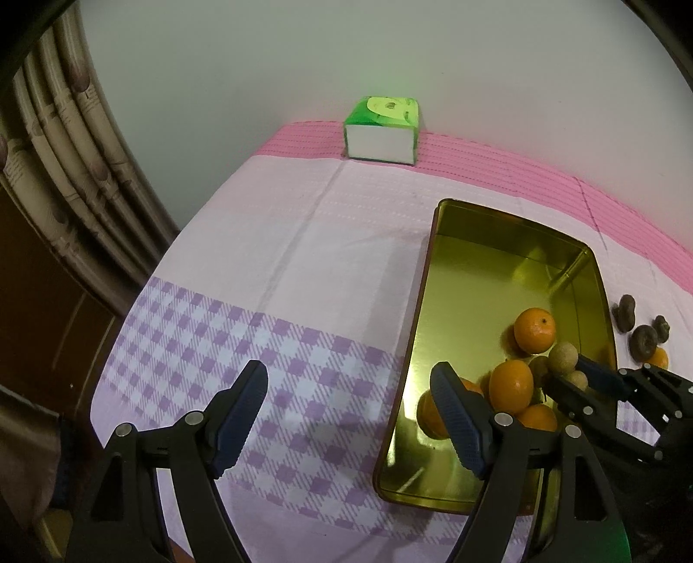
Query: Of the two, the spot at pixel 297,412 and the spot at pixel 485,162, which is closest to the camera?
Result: The spot at pixel 297,412 is closest.
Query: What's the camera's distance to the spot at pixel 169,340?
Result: 212 millimeters, roughly.
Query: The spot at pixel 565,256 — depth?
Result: Looks like 206 millimeters.
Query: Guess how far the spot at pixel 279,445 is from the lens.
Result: Estimated at 163 millimeters.
